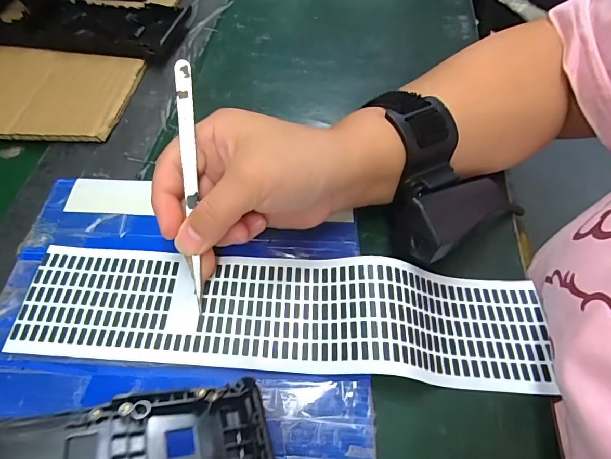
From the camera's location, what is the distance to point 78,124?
0.30 meters

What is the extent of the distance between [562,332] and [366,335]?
8.8 cm

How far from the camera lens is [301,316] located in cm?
22.3

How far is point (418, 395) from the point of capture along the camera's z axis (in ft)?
0.70

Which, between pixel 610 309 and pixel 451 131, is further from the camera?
pixel 451 131

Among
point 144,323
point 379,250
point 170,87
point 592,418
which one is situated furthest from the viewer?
point 170,87

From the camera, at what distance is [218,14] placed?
0.42 metres

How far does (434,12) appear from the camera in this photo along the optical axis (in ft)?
1.46

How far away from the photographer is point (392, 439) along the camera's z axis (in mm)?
203

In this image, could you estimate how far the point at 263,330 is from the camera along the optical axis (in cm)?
21.7

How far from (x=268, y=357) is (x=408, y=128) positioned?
145 mm

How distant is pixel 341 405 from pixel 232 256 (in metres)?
0.10

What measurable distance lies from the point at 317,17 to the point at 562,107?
25.0 cm

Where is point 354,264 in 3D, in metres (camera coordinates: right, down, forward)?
(0.027, 0.020, 0.234)

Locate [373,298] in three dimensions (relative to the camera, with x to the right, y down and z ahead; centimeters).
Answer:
(3.6, 3.7, 22.1)

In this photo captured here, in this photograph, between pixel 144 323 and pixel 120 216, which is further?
pixel 120 216

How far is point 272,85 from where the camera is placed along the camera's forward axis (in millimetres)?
357

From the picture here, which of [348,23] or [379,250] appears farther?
[348,23]

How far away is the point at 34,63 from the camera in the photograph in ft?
1.17

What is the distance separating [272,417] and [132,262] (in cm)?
11.8

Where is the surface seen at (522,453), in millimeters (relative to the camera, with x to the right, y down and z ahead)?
(103, 107, 203)

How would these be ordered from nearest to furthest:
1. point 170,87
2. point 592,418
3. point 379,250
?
point 592,418
point 379,250
point 170,87

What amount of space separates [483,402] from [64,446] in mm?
192
